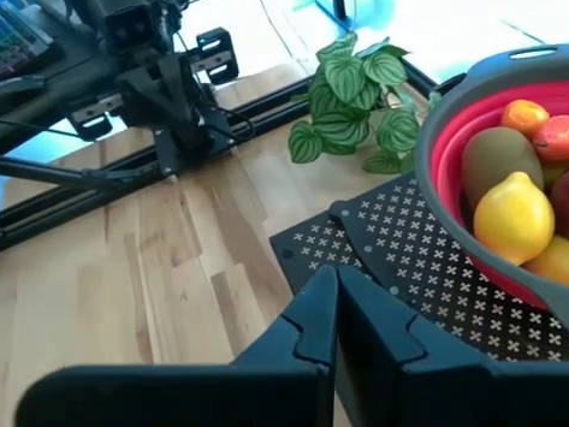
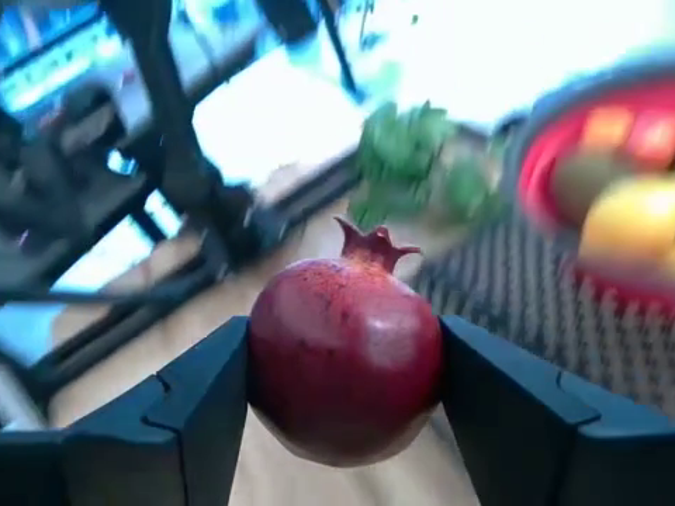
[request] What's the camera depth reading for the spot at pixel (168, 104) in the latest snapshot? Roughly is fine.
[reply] 0.57 metres
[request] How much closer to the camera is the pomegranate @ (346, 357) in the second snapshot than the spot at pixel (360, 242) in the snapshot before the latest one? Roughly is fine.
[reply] 0.21 metres
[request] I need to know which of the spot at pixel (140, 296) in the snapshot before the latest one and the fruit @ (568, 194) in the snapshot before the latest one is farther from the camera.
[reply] the spot at pixel (140, 296) in the snapshot before the latest one
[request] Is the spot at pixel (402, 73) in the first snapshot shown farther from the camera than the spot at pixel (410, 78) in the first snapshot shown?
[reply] no
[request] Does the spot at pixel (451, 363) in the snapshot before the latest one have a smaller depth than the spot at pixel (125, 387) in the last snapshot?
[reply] yes
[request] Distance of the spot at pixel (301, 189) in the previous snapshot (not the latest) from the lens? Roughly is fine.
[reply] 0.55 metres
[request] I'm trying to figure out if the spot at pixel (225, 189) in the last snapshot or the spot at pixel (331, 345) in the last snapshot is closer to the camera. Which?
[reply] the spot at pixel (331, 345) in the last snapshot
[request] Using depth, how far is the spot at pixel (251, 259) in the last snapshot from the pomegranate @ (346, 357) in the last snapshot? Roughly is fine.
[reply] 0.62 metres
